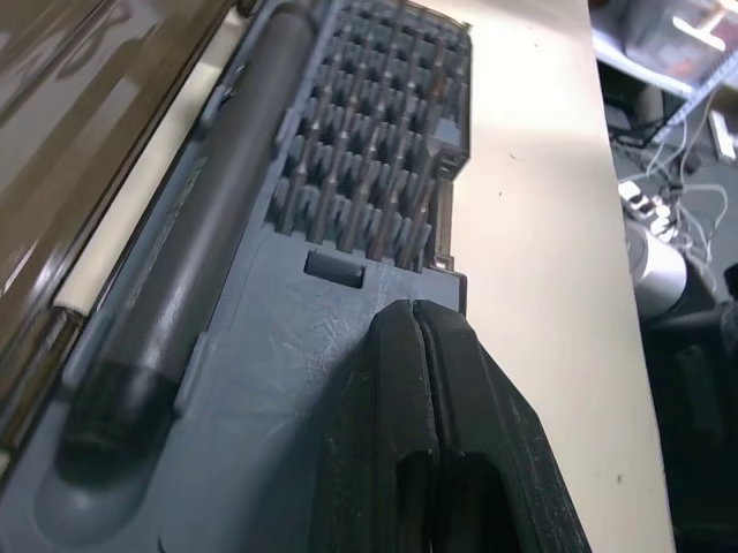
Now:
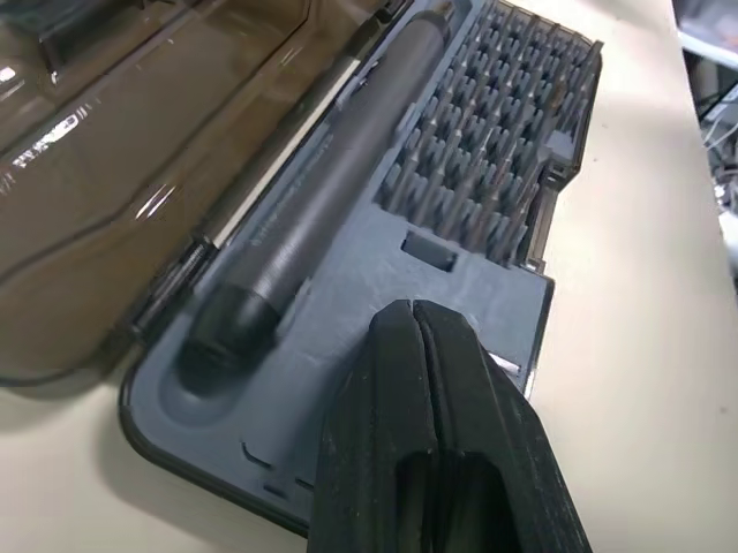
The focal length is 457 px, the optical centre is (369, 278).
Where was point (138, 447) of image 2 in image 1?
out of view
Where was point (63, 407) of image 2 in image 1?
out of view
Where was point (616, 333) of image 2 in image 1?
hidden
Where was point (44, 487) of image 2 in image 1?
out of view
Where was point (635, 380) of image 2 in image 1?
hidden
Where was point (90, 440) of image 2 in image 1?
out of view
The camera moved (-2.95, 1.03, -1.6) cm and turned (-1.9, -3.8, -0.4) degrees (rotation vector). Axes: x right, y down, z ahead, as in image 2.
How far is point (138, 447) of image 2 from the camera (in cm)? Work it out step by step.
Match in image 1: out of view, so can't triangulate
Depth by eye ≈ 8.7 cm
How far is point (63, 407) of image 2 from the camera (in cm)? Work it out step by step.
Match in image 1: out of view, so can't triangulate
Depth by eye ≈ 9.4 cm
